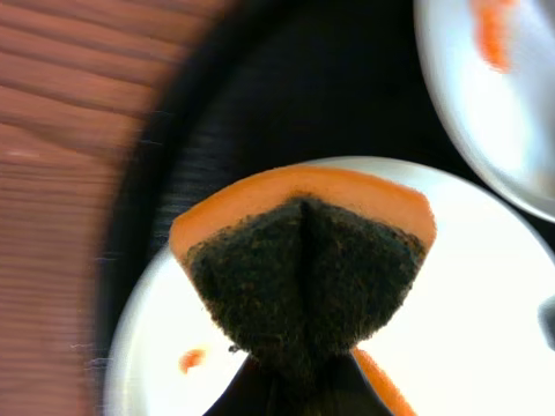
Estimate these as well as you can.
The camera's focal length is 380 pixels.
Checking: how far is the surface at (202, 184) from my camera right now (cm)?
15.8cm.
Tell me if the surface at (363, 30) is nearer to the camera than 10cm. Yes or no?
No.
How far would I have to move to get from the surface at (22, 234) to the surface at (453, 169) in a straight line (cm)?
18.5cm.
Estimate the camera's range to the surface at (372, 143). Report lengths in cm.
15.8cm.
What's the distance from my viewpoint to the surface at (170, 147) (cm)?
15.8cm.
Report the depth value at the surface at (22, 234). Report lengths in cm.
16.1cm.
